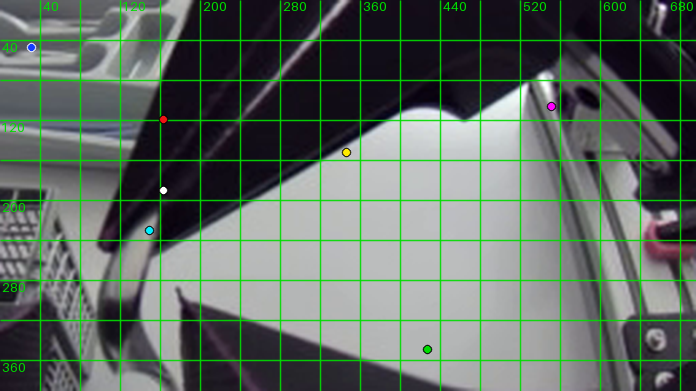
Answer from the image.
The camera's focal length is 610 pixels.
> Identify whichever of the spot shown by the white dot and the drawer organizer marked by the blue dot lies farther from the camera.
drawer organizer marked by the blue dot
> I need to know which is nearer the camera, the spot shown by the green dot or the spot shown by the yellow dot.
spot shown by the green dot
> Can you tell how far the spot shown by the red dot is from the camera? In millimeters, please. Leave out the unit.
94
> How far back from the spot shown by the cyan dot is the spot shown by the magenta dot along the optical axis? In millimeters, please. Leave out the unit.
409
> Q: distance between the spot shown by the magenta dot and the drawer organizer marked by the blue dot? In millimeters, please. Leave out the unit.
545
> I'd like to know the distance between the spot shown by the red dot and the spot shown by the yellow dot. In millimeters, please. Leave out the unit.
416
